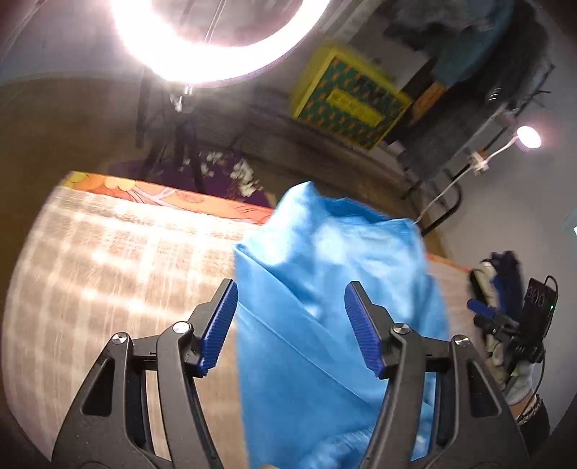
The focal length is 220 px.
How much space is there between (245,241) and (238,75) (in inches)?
8.43

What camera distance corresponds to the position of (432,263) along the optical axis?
39.8 cm

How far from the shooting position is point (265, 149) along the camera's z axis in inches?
33.43

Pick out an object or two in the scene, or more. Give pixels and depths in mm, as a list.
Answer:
- large bright blue garment (325, 274): 231 mm
- checked bedcover (108, 267): 152 mm

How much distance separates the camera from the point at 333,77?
1.763 feet

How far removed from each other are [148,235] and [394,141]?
85.8 centimetres

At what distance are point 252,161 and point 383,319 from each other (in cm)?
75.9

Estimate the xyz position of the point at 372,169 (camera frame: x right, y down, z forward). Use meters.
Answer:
(0.494, -0.349, 1.223)

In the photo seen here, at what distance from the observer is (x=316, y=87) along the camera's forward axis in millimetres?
568

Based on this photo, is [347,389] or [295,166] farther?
[295,166]

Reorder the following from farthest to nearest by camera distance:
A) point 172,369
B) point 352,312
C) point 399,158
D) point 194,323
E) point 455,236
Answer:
1. point 455,236
2. point 399,158
3. point 352,312
4. point 194,323
5. point 172,369

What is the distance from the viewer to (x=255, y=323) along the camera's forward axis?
6.65 inches

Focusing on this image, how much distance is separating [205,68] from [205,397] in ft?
1.123

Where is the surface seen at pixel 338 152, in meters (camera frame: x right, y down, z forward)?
(0.261, -0.408, 1.116)

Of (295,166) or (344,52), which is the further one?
(295,166)

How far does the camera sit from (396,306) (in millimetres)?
237

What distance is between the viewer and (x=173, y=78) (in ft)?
0.605

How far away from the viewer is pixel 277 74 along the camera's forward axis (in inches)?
25.66
